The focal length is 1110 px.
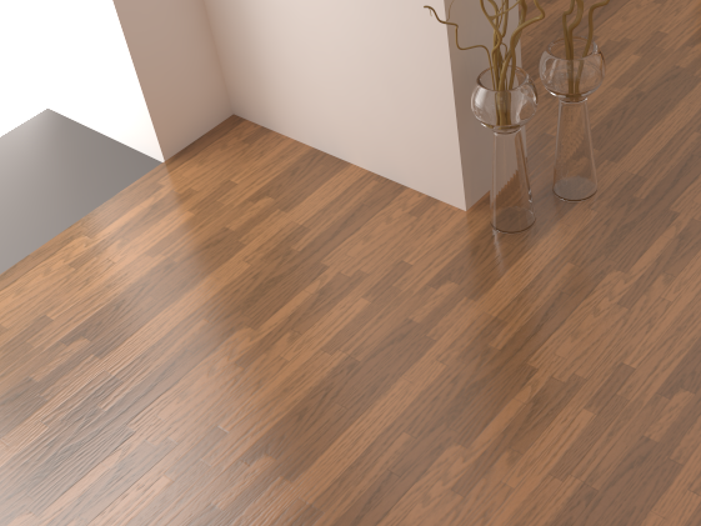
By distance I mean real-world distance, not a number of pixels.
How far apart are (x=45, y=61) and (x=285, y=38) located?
3.52 ft

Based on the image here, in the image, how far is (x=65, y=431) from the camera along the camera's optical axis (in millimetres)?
3180

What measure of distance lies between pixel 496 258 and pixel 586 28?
1410 mm

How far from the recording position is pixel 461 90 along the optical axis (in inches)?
132

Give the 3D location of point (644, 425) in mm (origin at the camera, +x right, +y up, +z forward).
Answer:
(771, -427, 2870)

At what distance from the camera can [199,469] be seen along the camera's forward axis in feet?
9.84

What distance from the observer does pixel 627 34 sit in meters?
4.30

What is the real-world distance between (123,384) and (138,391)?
0.20 feet

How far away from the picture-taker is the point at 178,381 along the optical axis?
3.26m

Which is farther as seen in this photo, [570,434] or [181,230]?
[181,230]

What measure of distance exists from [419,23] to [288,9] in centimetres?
58

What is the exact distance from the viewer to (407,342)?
127 inches

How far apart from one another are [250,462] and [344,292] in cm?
67

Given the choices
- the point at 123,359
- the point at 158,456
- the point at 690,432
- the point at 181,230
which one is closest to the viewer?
the point at 690,432

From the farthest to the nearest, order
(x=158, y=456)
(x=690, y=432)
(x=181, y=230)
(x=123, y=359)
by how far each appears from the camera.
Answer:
(x=181, y=230) > (x=123, y=359) > (x=158, y=456) > (x=690, y=432)

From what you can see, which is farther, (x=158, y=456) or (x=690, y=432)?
(x=158, y=456)

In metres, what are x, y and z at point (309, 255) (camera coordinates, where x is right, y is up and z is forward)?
(-0.13, 0.02, 3.59)

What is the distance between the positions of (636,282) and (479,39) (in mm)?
876

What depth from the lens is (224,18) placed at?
12.9 feet

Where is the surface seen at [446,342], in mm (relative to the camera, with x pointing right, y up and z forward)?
(280, -232, 3205)

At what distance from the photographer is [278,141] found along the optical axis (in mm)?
4092

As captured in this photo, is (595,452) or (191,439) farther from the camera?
(191,439)

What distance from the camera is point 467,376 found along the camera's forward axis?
122 inches
